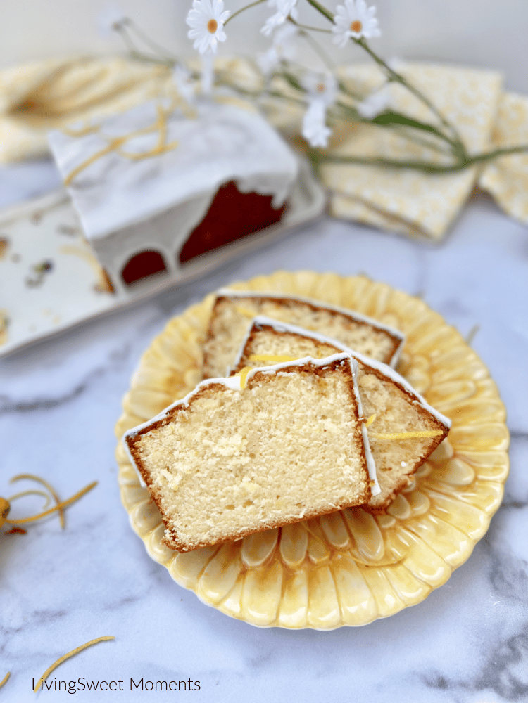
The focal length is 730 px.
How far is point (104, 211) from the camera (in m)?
0.46
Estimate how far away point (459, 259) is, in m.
0.51
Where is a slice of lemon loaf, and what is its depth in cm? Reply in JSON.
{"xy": [257, 452], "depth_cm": 35.3}
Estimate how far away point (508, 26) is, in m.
0.54
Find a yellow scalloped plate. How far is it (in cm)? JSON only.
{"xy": [346, 538], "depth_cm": 36.1}
